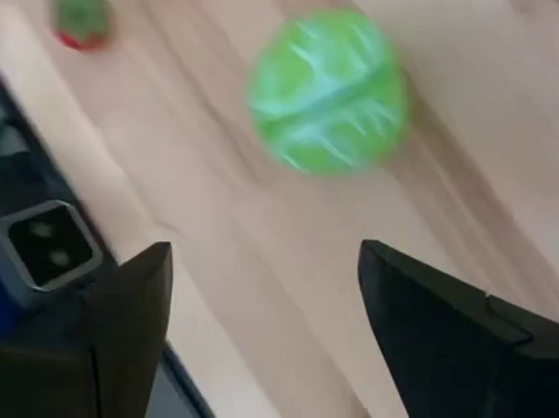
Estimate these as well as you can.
Q1. To find the small red strawberry at <79, 7> in a copy of this photo flipped top-to-bottom, should you look on the right or left?
A1. left

Q2. If this photo were turned upside down, which would then appear lower in it: the bright green ball or the small red strawberry at <79, 7>?
A2. the small red strawberry

Q3. If two balls were rolled at equal speed straight from the camera, one to the small red strawberry at <79, 7> and one to the bright green ball, which object would be hit later, the small red strawberry at <79, 7> or the bright green ball?
A3. the small red strawberry

Q4. Nudge the small red strawberry at <79, 7> a little leftward in the picture: are the bright green ball and the small red strawberry at <79, 7> then further apart or closer together?
A4. further apart

